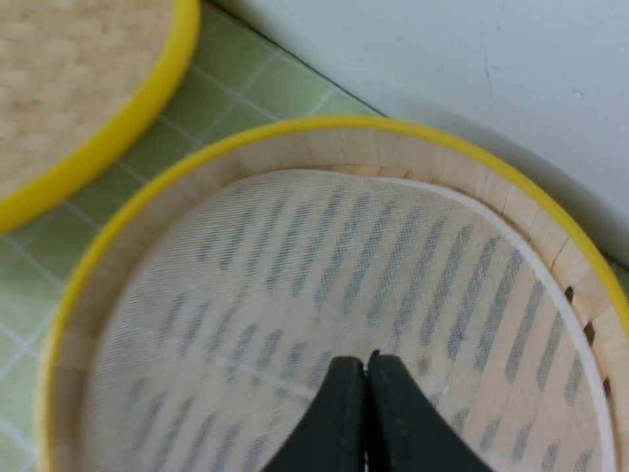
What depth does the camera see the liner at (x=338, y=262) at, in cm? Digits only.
29.4
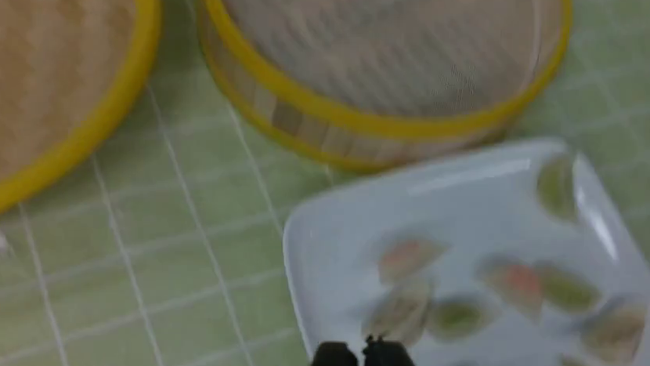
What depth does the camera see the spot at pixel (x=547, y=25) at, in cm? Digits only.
48.2
